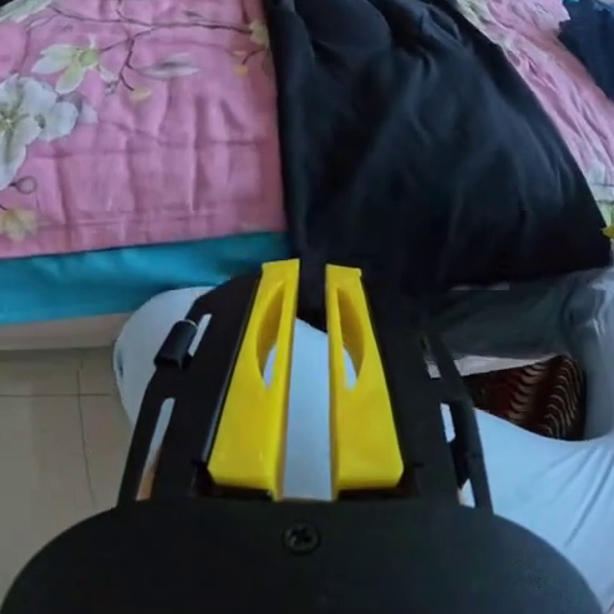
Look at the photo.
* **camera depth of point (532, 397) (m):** 0.535
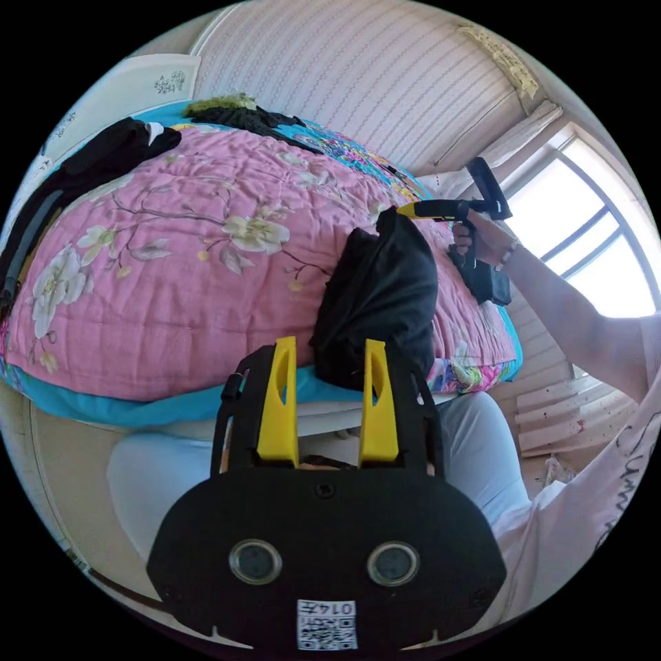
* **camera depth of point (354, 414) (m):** 0.352
